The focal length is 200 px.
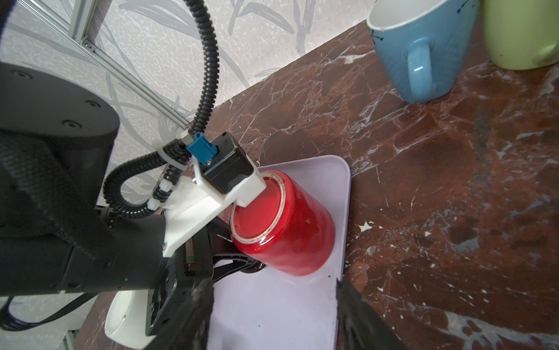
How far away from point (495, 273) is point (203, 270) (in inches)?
8.32

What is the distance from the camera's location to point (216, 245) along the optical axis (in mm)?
178

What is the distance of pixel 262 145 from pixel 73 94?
0.303 meters

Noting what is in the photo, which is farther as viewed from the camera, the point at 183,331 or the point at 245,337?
the point at 245,337

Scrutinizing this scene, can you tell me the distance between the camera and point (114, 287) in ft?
0.464

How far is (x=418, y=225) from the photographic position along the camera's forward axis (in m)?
0.181

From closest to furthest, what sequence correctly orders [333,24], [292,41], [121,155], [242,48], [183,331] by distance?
[183,331] < [333,24] < [292,41] < [242,48] < [121,155]

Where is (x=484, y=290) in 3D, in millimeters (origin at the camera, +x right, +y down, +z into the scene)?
(151, 76, 139)

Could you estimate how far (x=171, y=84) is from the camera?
2.347ft

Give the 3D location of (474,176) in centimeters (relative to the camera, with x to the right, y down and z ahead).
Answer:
(17.8, 0.0, 17.3)

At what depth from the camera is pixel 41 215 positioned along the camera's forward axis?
99 mm

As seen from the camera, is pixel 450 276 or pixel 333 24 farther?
pixel 333 24

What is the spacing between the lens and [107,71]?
68.6 centimetres

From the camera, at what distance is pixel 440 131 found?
0.207 metres

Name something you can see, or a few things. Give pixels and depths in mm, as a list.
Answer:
- mug [290,230]: 163 mm

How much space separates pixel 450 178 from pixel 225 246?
21.8 centimetres

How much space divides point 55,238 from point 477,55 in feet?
1.347

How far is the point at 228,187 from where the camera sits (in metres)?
0.146
